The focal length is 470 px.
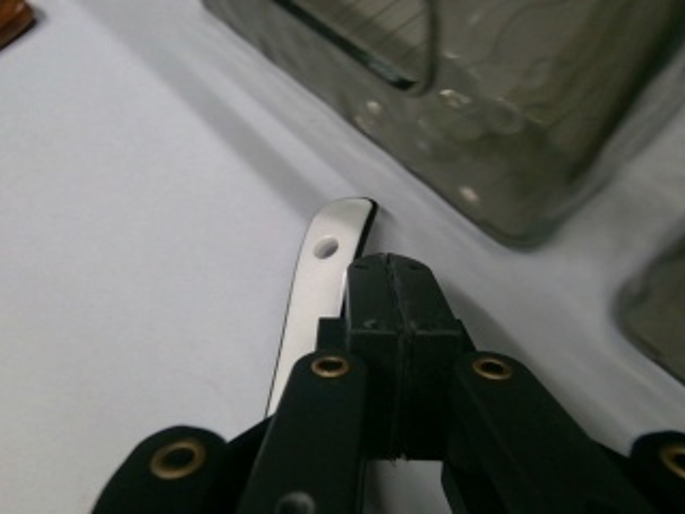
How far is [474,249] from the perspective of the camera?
4.66 inches

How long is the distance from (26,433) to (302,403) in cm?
9.0

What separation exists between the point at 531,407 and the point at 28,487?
0.113m

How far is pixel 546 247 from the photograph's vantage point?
0.382 ft

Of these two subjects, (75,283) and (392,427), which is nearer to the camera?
(392,427)

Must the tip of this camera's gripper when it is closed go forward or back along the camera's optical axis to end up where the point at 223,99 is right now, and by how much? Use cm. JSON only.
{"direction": "forward", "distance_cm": 3.8}

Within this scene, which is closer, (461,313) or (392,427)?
(392,427)

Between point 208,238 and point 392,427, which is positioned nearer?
point 392,427

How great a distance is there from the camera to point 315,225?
0.122 meters

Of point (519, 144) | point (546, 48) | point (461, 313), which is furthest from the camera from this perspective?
point (461, 313)

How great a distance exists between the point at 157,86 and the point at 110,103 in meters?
0.017

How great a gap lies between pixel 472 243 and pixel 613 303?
0.115 ft

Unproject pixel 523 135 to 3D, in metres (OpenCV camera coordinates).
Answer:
(0.034, -0.022, 0.086)

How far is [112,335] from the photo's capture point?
12.0 centimetres

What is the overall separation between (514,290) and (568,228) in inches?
0.88

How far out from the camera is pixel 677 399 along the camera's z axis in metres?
0.099

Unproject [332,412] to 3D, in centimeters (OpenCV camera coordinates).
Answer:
(-0.1, 2.0, 6.1)

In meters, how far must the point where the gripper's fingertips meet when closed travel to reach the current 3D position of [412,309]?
0.033

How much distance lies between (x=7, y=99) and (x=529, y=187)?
17.7cm

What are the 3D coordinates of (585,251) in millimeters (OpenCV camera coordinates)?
(60, -1, 115)

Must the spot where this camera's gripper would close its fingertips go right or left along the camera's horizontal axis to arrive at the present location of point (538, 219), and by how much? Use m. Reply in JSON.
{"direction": "right", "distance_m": 0.036}

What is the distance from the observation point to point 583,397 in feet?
0.331

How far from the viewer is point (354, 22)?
103 millimetres

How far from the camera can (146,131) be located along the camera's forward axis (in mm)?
149

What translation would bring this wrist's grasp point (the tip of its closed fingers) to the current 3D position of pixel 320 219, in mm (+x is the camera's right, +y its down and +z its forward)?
(-14, -19, 12)

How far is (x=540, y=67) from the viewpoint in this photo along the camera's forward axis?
0.237 feet

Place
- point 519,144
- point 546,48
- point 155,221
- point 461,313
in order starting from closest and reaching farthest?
point 546,48 < point 519,144 < point 461,313 < point 155,221
